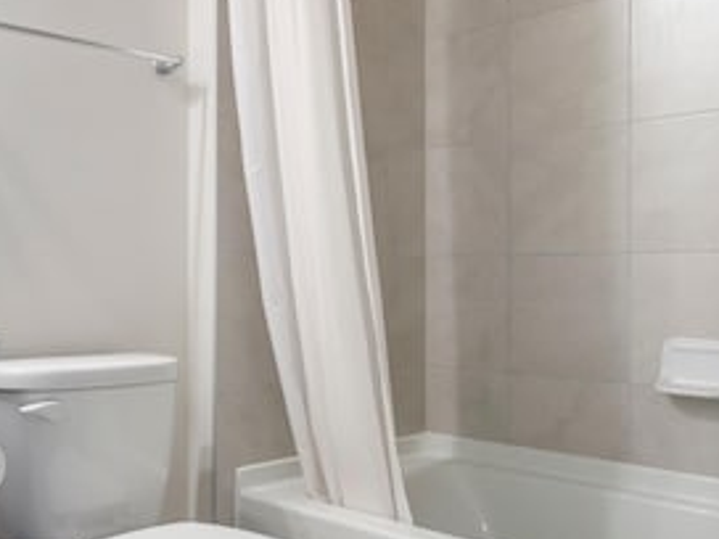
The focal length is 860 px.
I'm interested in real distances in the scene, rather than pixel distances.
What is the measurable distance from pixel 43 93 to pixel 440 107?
127 centimetres

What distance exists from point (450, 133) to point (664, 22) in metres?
0.64

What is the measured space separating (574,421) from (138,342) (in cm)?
118

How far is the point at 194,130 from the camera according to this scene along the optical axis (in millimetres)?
2139

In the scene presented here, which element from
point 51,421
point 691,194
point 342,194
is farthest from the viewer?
point 691,194

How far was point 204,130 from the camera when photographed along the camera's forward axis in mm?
2121

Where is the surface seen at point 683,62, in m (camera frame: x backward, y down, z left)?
(-2.26, -0.49, -0.75)

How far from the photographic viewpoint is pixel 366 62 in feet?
8.26

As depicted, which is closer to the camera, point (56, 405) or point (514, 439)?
point (56, 405)

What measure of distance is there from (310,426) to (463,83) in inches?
46.7

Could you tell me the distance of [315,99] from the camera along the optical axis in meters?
1.89

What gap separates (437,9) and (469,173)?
0.52 m

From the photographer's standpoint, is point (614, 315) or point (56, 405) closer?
point (56, 405)

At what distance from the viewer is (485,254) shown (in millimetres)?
2600

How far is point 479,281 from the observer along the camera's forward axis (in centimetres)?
261

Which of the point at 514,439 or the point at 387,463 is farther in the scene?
the point at 514,439

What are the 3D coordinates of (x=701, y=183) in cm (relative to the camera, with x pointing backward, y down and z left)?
(-223, -20, -78)

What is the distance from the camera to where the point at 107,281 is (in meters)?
1.96

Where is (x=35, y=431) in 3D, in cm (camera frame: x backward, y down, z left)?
(-153, 31, 61)

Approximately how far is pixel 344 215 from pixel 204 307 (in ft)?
1.51

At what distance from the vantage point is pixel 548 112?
8.15ft

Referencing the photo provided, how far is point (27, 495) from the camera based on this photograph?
1.53 metres

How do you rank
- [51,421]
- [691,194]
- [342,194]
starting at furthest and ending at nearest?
1. [691,194]
2. [342,194]
3. [51,421]
